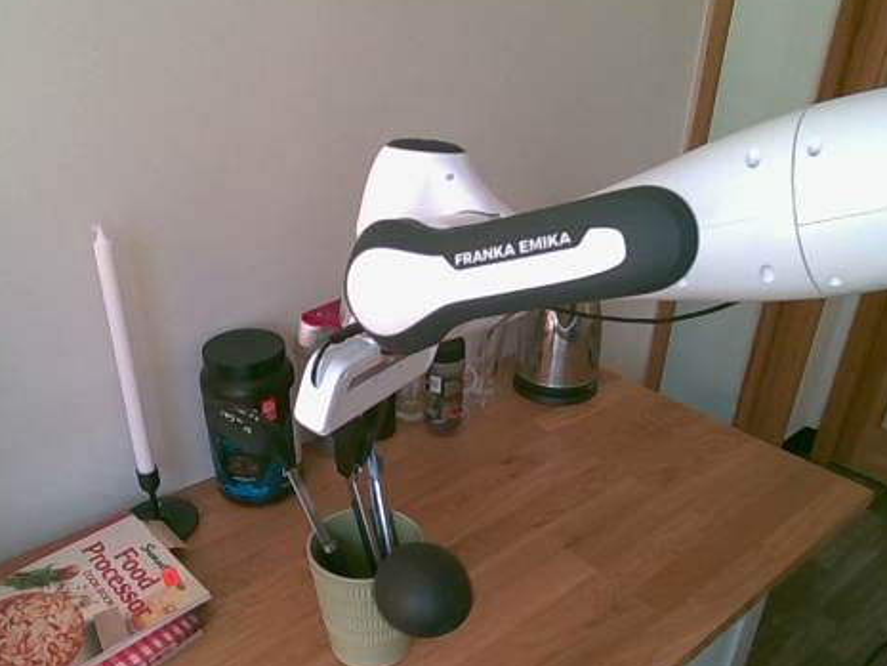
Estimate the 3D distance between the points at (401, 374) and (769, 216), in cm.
40.9
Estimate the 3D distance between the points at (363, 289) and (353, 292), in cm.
1.3
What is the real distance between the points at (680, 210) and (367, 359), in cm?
32.5
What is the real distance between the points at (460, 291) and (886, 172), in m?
0.241
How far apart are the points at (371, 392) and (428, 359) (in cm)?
10.7
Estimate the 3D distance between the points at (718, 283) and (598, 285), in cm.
6.9
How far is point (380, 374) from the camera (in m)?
0.728
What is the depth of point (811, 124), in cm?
40.9
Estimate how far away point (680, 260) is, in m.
0.432
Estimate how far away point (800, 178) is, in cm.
41.2
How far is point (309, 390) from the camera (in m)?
0.674
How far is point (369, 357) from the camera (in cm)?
69.0
